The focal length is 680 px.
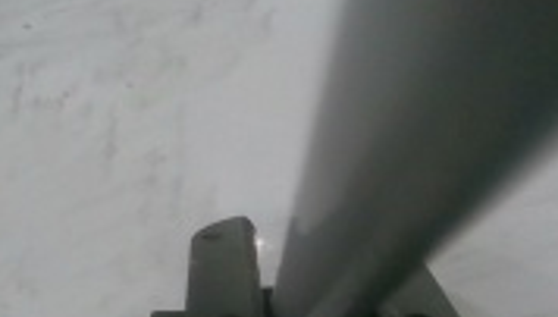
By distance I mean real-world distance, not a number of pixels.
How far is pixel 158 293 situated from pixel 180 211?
18 millimetres

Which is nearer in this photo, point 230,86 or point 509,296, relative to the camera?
point 509,296

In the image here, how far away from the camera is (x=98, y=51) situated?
0.568 ft

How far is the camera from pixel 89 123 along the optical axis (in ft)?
0.540

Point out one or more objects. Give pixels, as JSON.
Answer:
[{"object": "marker", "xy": [449, 98]}]

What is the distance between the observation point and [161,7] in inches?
6.70

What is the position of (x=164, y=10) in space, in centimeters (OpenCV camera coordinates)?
(-2.8, -3.6, 16.9)

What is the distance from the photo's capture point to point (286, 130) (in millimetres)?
141

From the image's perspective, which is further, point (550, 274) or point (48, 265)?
point (48, 265)

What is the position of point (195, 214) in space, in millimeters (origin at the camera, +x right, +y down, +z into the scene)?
(-17, 12, 141)

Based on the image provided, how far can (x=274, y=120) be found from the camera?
0.469 ft

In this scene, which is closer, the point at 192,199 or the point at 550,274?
the point at 550,274

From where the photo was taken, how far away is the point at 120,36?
0.172m

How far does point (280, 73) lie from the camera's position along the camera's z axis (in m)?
0.147

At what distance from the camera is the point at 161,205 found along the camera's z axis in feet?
0.479

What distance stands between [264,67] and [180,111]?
2.2 centimetres

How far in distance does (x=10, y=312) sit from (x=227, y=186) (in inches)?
2.37

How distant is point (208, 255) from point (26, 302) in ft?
0.248
